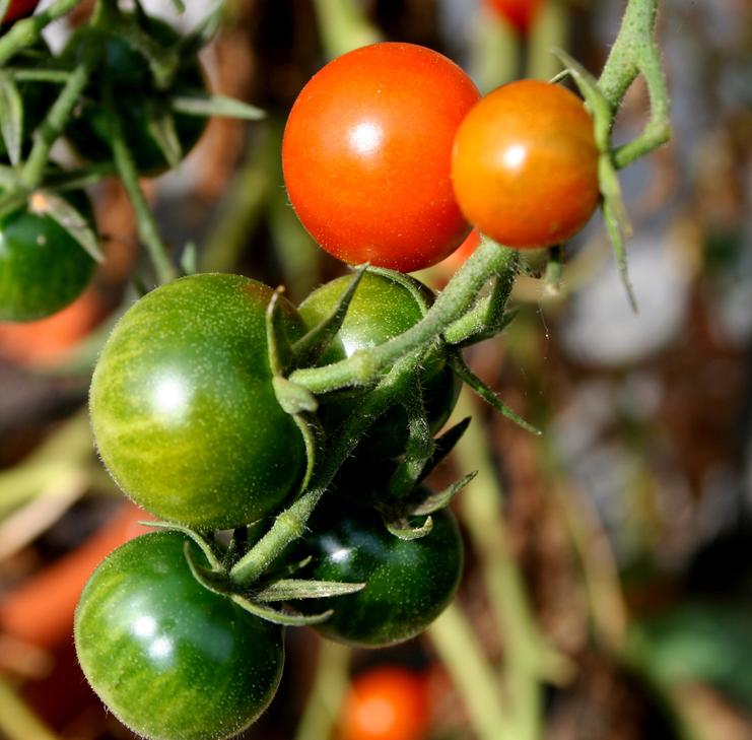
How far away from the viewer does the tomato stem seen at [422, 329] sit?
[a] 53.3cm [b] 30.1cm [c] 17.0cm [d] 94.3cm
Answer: [c]
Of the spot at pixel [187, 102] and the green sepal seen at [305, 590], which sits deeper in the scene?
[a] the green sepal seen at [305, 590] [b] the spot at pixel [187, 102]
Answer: [b]
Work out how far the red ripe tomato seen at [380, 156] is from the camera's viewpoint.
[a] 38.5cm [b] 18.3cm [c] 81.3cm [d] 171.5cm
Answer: [b]
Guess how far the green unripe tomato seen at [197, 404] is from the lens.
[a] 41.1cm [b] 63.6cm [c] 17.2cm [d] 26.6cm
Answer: [c]
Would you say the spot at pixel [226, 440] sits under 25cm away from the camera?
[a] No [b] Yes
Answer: [b]
